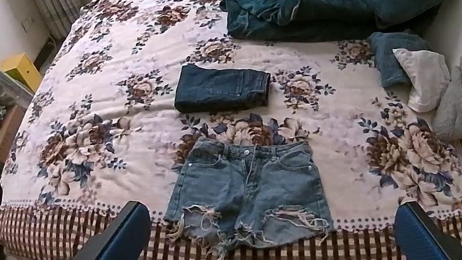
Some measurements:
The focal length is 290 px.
<question>How much is the width of the jeans at <254, 196>?
a: 42.9cm
b: 29.7cm</question>
<answer>a</answer>
<question>Need depth of the floral bedspread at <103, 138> from the camera.
a: 88.3cm
b: 142.6cm</question>
<answer>a</answer>
<question>depth of the jeans at <254, 196>
a: 77.4cm
b: 50.7cm
c: 118.1cm
d: 33.2cm</question>
<answer>a</answer>
